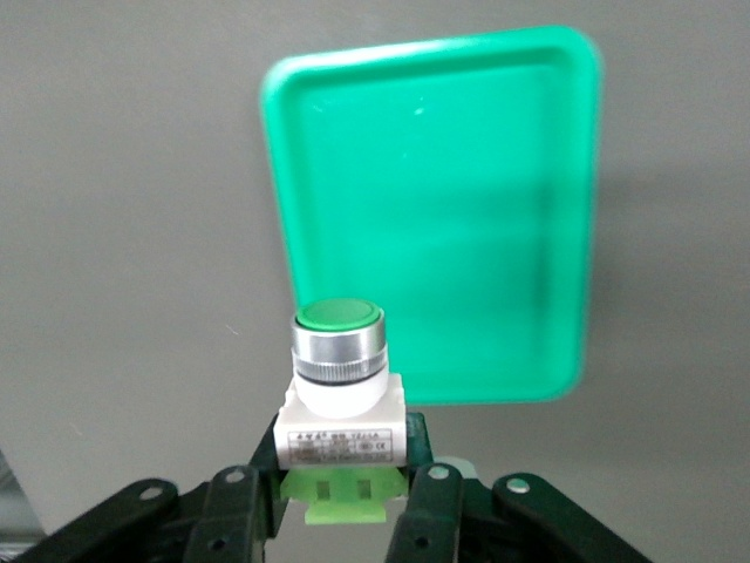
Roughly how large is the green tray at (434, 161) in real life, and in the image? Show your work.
True span ≈ 33.2 cm
Edge pixels: (425, 41), (466, 402)
Span in pixels = sqrt((466 - 425)^2 + (402 - 41)^2) = 363 px
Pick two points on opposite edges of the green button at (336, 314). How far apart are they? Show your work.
True span ≈ 2.6 cm
Edge pixels: (297, 314), (379, 314)
Span in pixels = 379 - 297 = 82 px
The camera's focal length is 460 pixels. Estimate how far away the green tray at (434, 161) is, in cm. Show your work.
Distance from the camera = focal length * true span / span in pixels = 460 * 33.2 / 363 = 42.1 cm
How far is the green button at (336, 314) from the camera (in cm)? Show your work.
Distance from the camera = focal length * true span / span in pixels = 460 * 2.6 / 82 = 14.6 cm
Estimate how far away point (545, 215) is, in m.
0.406
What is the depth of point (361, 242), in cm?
43.5
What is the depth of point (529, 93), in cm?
37.1
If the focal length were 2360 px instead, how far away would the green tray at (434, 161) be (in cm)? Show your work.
Distance from the camera = focal length * true span / span in pixels = 2360 * 33.2 / 363 = 215.8 cm
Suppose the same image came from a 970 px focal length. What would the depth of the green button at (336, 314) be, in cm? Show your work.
Distance from the camera = focal length * true span / span in pixels = 970 * 2.6 / 82 = 30.8 cm
